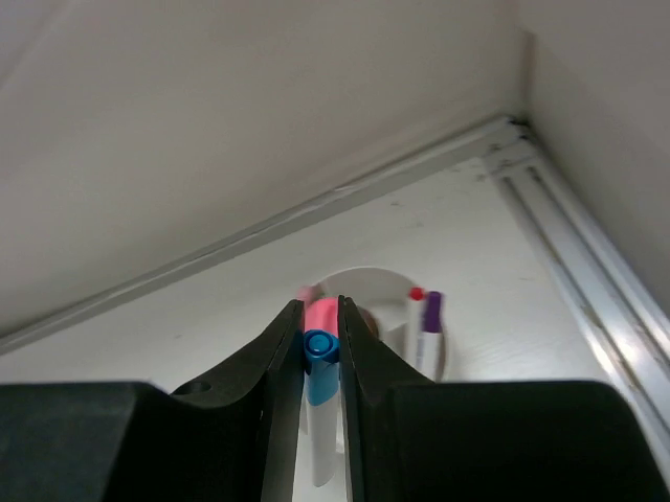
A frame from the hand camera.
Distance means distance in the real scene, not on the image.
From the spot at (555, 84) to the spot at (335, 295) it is 11.8 inches.
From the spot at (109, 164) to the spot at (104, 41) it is 5.4 inches.
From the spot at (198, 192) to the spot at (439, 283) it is 11.9 inches.
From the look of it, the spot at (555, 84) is 15.9 inches from the camera.
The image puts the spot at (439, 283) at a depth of 16.9 inches.
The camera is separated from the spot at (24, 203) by 17.7 inches.
